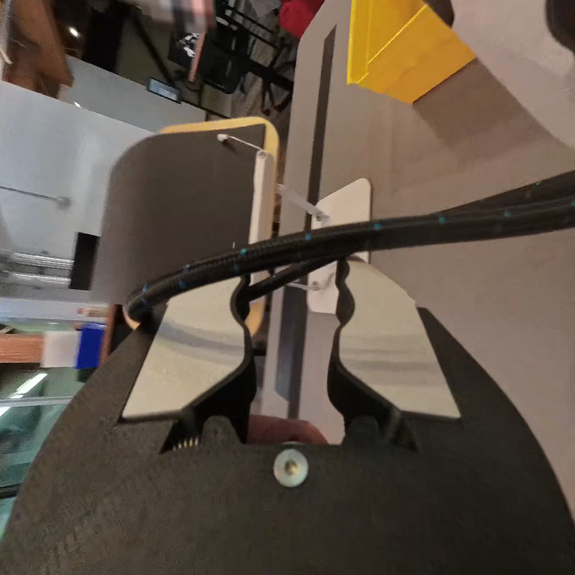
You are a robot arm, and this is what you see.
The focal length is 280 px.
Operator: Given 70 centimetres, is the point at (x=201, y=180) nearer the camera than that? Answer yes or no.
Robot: Yes
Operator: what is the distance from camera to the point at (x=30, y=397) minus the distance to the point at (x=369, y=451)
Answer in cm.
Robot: 326 centimetres
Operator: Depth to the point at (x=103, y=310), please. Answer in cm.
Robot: 179 centimetres
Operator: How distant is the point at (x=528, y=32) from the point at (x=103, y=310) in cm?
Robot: 213 centimetres
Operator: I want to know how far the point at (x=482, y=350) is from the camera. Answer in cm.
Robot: 27 centimetres
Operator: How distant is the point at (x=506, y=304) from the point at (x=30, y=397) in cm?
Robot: 454 centimetres
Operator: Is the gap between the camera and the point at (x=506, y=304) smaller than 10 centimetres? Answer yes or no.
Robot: No
